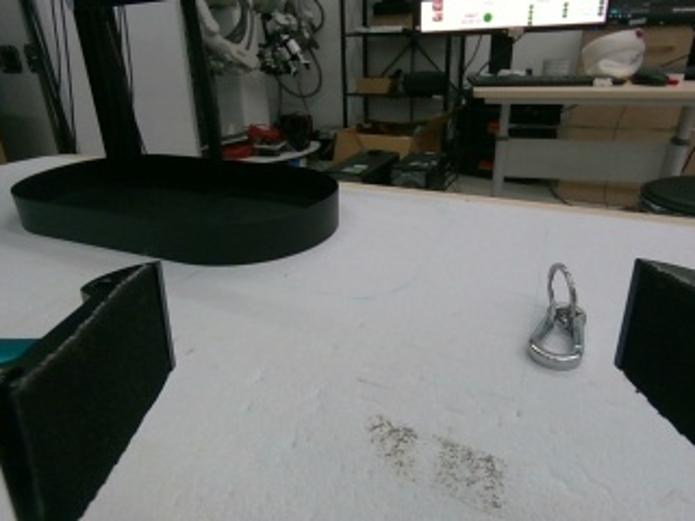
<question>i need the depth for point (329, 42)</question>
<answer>10.4 feet</answer>
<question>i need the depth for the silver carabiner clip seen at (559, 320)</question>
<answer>0.8 feet</answer>
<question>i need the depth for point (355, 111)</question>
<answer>10.9 feet</answer>
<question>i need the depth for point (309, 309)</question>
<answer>0.9 feet</answer>
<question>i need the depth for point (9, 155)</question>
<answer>6.9 feet</answer>
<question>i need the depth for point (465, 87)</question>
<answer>10.0 feet</answer>
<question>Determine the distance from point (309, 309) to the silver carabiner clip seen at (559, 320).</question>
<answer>0.4 feet</answer>
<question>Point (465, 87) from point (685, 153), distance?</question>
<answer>5.8 feet</answer>
